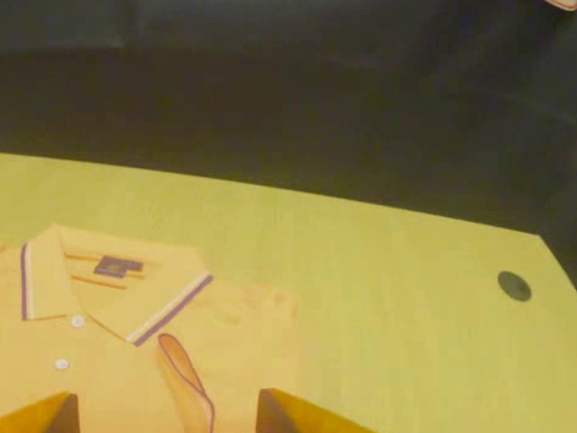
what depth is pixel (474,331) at Estimated at 0.346 metres.
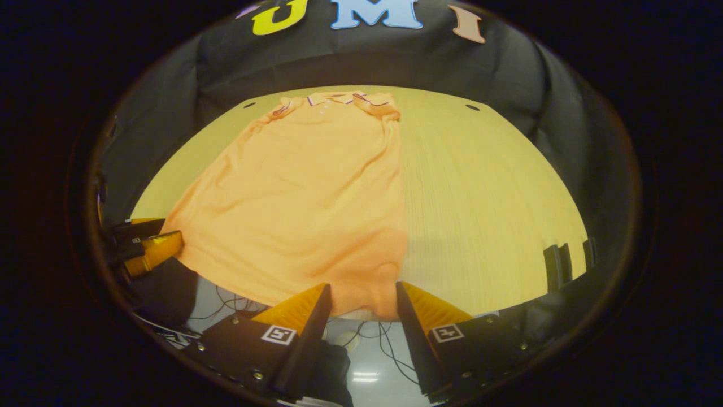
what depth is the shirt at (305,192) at Estimated at 0.209 metres.
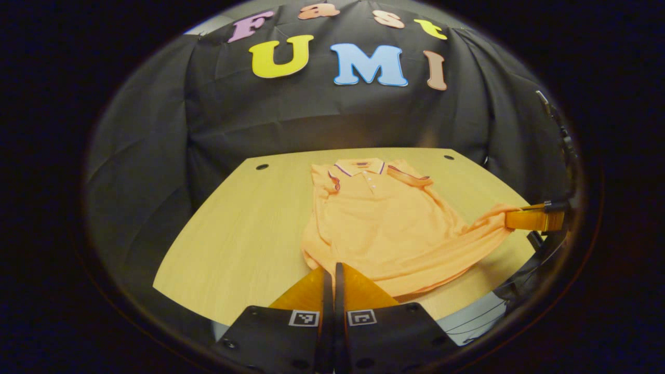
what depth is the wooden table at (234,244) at Estimated at 0.297 metres.
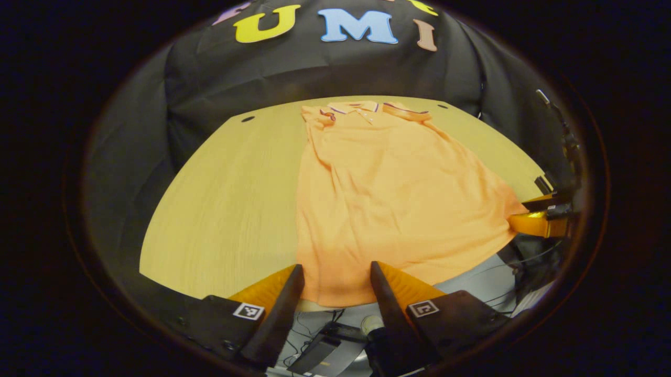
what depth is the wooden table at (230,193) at Estimated at 0.238 metres.
